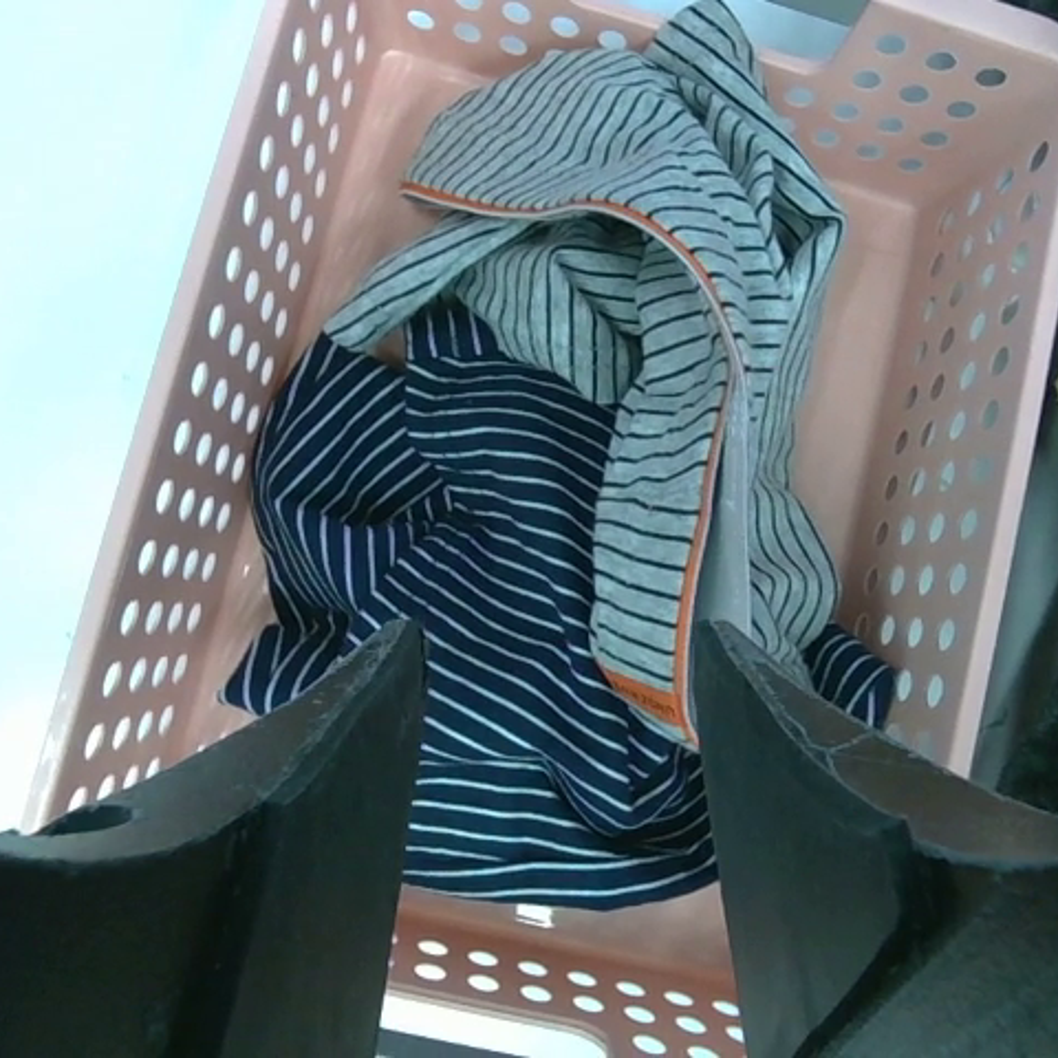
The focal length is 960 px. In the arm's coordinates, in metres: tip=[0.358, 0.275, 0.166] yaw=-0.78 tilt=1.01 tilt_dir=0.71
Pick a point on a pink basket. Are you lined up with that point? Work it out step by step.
Pink basket: at (937, 439)
Where the gripper would land if it went straight down: (515, 642)
Gap right in the picture ≈ 0.123 m
Gap up in the picture ≈ 0.059 m
Picture right, in the arm's axes = (cos(yaw), sin(yaw)) = (cos(-0.78), sin(-0.78)) = (0.711, -0.703)
Picture up, in the arm's axes = (-sin(yaw), cos(yaw)) = (0.703, 0.711)
Move = gap right × picture right + gap up × picture up = 0.123 × (0.711, -0.703) + 0.059 × (0.703, 0.711) = (0.129, -0.045) m
Target = tip + move = (0.358, 0.275) + (0.129, -0.045) = (0.487, 0.230) m
Length of the move = √(0.129² + (-0.045)²) = 0.137 m
Lined up (within 0.02 m)? 0.137 ≥ 0.02, so no
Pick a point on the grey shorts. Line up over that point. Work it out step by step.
Grey shorts: at (629, 267)
Where the gripper would land if it went straight down: (515, 642)
Gap right in the picture ≈ 0.030 m
Gap up in the picture ≈ 0.098 m
Picture right, in the arm's axes = (cos(yaw), sin(yaw)) = (cos(-0.78), sin(-0.78)) = (0.711, -0.703)
Picture up, in the arm's axes = (-sin(yaw), cos(yaw)) = (0.703, 0.711)
Move = gap right × picture right + gap up × picture up = 0.030 × (0.711, -0.703) + 0.098 × (0.703, 0.711) = (0.090, 0.049) m
Target = tip + move = (0.358, 0.275) + (0.090, 0.049) = (0.448, 0.324) m
Length of the move = √(0.090² + 0.049²) = 0.102 m
Already lined up (within 0.02 m)? 0.102 ≥ 0.02, so no
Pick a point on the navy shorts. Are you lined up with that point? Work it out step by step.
Navy shorts: at (472, 554)
Where the gripper would land if it went straight down: (515, 642)
Gap right in the picture ≈ -0.011 m
Gap up in the picture ≈ 0.024 m
Picture right, in the arm's axes = (cos(yaw), sin(yaw)) = (cos(-0.78), sin(-0.78)) = (0.711, -0.703)
Picture up, in the arm's axes = (-sin(yaw), cos(yaw)) = (0.703, 0.711)
Move = gap right × picture right + gap up × picture up = -0.011 × (0.711, -0.703) + 0.024 × (0.703, 0.711) = (0.009, 0.025) m
Target = tip + move = (0.358, 0.275) + (0.009, 0.025) = (0.367, 0.300) m
Length of the move = √(0.009² + 0.025²) = 0.027 m
Lined up (within 0.02 m)? 0.027 ≥ 0.02, so no
